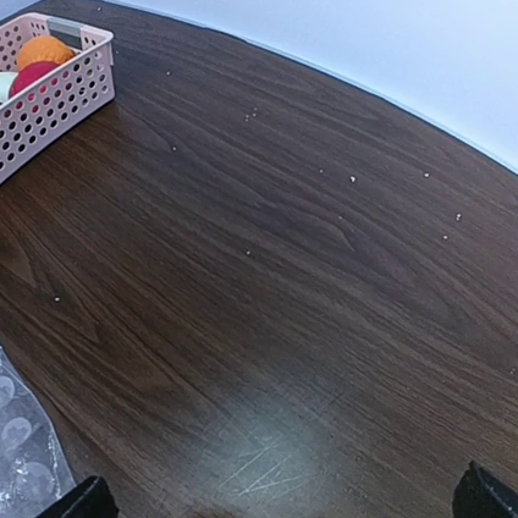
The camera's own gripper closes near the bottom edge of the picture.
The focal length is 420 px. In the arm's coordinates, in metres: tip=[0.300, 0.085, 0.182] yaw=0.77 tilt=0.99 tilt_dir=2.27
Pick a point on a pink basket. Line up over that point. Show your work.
Pink basket: at (21, 128)
Going straight down, the gripper lands at: (256, 511)
Error right in the image ≈ -0.244 m
Error up in the image ≈ 0.307 m
Image right, in the arm's axes = (cos(yaw), sin(yaw)) = (cos(0.77), sin(0.77)) = (0.718, 0.696)
Image up, in the arm's axes = (-sin(yaw), cos(yaw)) = (-0.696, 0.718)
Move = error right × image right + error up × image up = -0.244 × (0.718, 0.696) + 0.307 × (-0.696, 0.718) = (-0.389, 0.051) m
Goal = tip + move = (0.300, 0.085) + (-0.389, 0.051) = (-0.089, 0.136) m
Length of the move = √((-0.389)² + 0.051²) = 0.392 m
Lined up before the move (within 0.02 m)? 0.392 ≥ 0.02, so no
